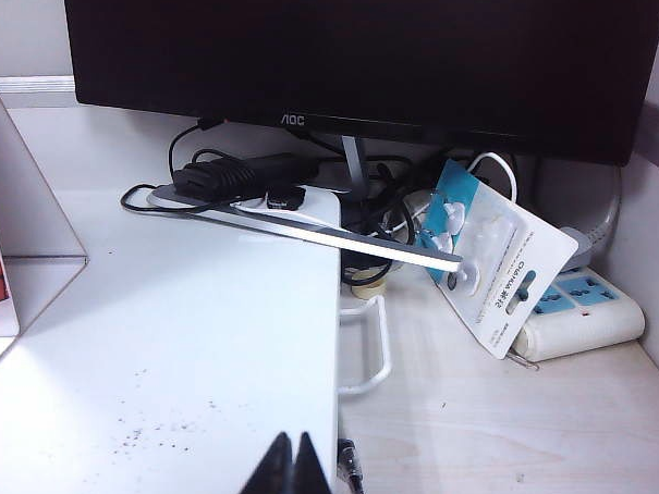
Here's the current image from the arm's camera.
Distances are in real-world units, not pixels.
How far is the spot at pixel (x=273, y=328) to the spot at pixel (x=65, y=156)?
46.7 centimeters.
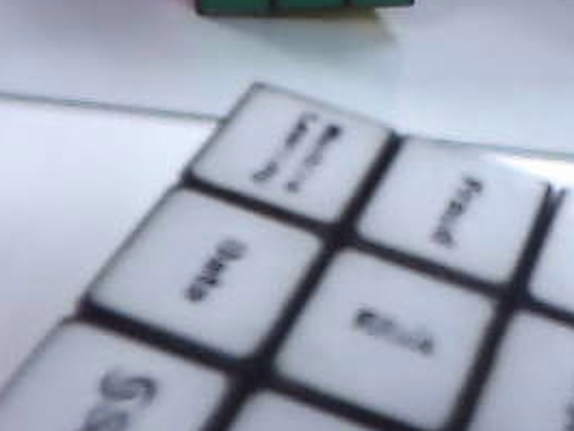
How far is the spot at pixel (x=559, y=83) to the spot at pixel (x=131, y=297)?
14.4 centimeters.
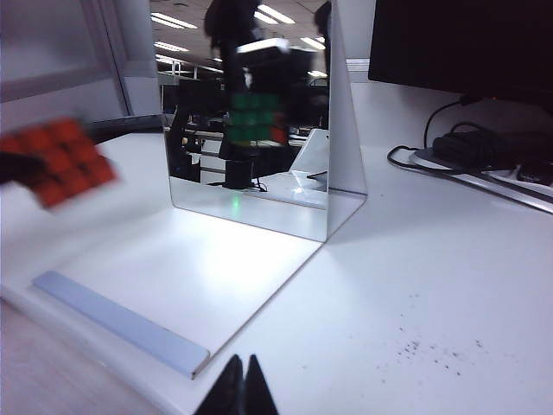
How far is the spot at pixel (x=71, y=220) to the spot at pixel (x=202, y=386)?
29.6 centimeters.
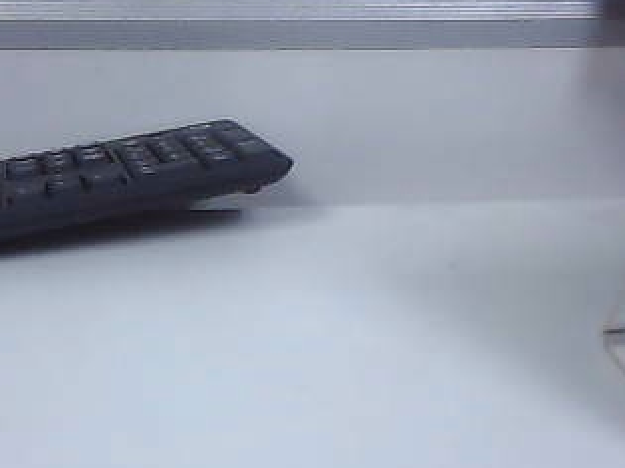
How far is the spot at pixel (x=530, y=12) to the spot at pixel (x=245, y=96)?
19.8 centimeters.
